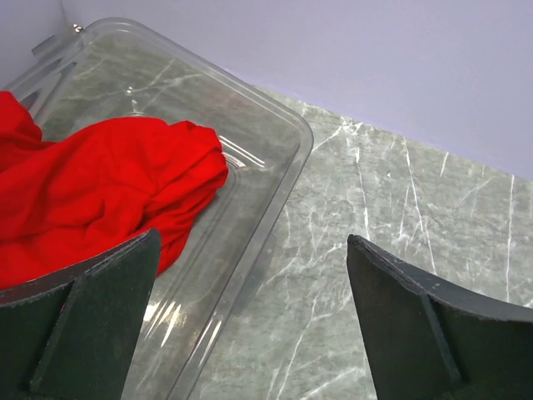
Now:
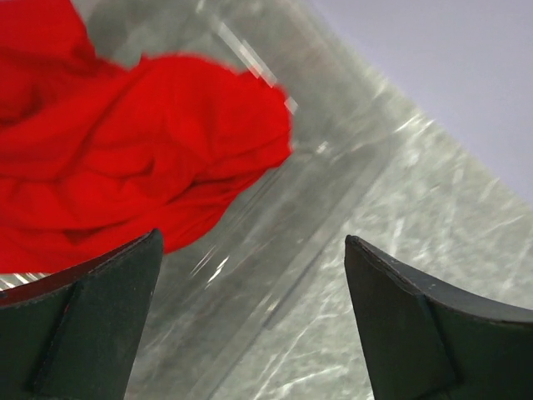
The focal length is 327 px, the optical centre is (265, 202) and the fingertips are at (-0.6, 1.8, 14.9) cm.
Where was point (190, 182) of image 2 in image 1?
[141, 215]
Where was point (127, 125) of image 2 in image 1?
[76, 178]
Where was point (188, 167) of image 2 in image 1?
[135, 200]
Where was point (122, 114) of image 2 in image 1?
[70, 170]
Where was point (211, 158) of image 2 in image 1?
[153, 188]
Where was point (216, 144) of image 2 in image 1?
[154, 174]
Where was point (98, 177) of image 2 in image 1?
[63, 230]
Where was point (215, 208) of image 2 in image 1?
[173, 234]
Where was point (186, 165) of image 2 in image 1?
[133, 199]
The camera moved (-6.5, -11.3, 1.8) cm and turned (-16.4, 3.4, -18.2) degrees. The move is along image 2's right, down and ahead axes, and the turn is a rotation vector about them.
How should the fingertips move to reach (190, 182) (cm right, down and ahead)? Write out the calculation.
In image 1: (141, 215)
Lens distortion: small
Without the rotation = (141, 215) rotated by (16.4, -3.4, 18.2) degrees = (130, 74)
Parallax in y = 74 - 182 = -108 px
Pixels from centre = 74 - 202 = -128 px
Depth = (focal length * move down - pixels from centre * move ahead) / parallax = (327 * (-11.3) - (-128) * 1.8) / (-108) = (-3695.1 - (-230.4)) / (-108) = -3464.7 / (-108) = 32.1 cm
Right of the camera = (x - centre x) * depth / focal length = (190 - 265) * 32.1 / 327 = -7.4 cm
Down from the camera = (y - centre y) * depth / focal length = (182 - 202) * 32.1 / 327 = -2.0 cm
Offset = (right, down, depth) - fingertips = (-7.4, -2.0, 32.1) - (-0.6, 1.8, 14.9) = (-6.8, -3.8, 17.2) cm
If I closed now, would that point be between the fingertips? no
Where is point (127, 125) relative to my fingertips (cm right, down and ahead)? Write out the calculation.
In image 1: (76, 178)
Lens distortion: small
Without the rotation = (76, 178) rotated by (16.4, -3.4, 18.2) degrees = (65, 6)
Parallax in y = 6 - 125 = -119 px
Pixels from centre = 6 - 202 = -196 px
Depth = (focal length * move down - pixels from centre * move ahead) / parallax = (327 * (-11.3) - (-196) * 1.8) / (-119) = (-3695.1 - (-352.8)) / (-119) = -3342.3 / (-119) = 28.1 cm
Right of the camera = (x - centre x) * depth / focal length = (127 - 265) * 28.1 / 327 = -11.9 cm
Down from the camera = (y - centre y) * depth / focal length = (125 - 202) * 28.1 / 327 = -6.6 cm
Offset = (right, down, depth) - fingertips = (-11.9, -6.6, 28.1) - (-0.6, 1.8, 14.9) = (-11.3, -8.4, 13.2) cm
If I closed now, would that point be between the fingertips? no
